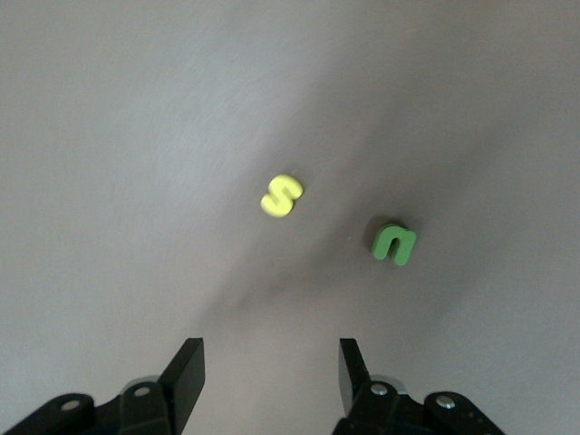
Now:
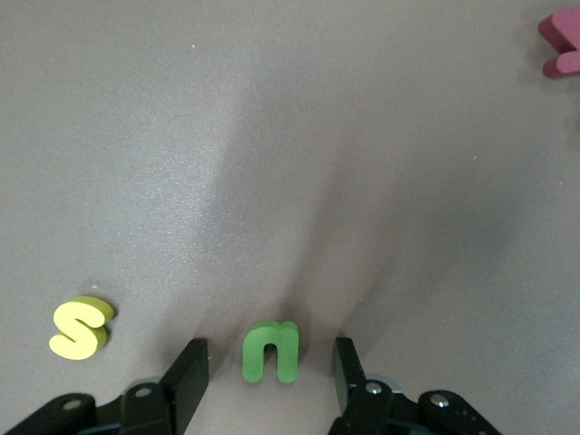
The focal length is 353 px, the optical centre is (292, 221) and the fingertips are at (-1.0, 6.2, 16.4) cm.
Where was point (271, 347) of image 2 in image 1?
[397, 240]
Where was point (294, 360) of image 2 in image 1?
[408, 252]
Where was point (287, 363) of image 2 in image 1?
[403, 254]
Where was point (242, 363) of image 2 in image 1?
[375, 246]
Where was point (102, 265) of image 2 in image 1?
[302, 157]
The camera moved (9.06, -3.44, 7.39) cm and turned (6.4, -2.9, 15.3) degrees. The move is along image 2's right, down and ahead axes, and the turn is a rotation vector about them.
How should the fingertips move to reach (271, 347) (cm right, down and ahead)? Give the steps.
In image 1: (397, 240)
Lens distortion: small
Without the rotation = (397, 240) rotated by (-6.4, 2.9, -15.3) degrees = (424, 248)
Shift in x = 424 - 271 = 153 px
Pixels from centre = 424 - 292 = 132 px
Depth = (focal length * move right - pixels from centre * move ahead) / shift = (353 * 9.06 - 132 * 7.39) / 153 = (3198.18 - 975.48) / 153 = 2222.7 / 153 = 14.5 cm
Right of the camera = (x - centre x) * depth / focal length = (271 - 292) * 14.5 / 353 = -0.9 cm
Down from the camera = (y - centre y) * depth / focal length = (347 - 221) * 14.5 / 353 = 5.2 cm
Offset = (right, down, depth) - fingertips = (-0.9, 5.2, 14.5) - (-1.0, 6.2, 16.4) = (0.1, -1.0, -1.9) cm
Is that point where the fingertips would close? maybe
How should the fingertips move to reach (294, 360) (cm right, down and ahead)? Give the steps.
In image 1: (408, 252)
Lens distortion: small
Without the rotation = (408, 252) rotated by (-6.4, 2.9, -15.3) degrees = (439, 257)
Shift in x = 439 - 294 = 145 px
Pixels from centre = 439 - 292 = 147 px
Depth = (focal length * move right - pixels from centre * move ahead) / shift = (353 * 9.06 - 147 * 7.39) / 145 = (3198.18 - 1086.33) / 145 = 2111.85 / 145 = 14.6 cm
Right of the camera = (x - centre x) * depth / focal length = (294 - 292) * 14.6 / 353 = 0.1 cm
Down from the camera = (y - centre y) * depth / focal length = (360 - 221) * 14.6 / 353 = 5.7 cm
Offset = (right, down, depth) - fingertips = (0.1, 5.7, 14.6) - (-1.0, 6.2, 16.4) = (1.1, -0.5, -1.8) cm
Is that point where the fingertips would close? yes
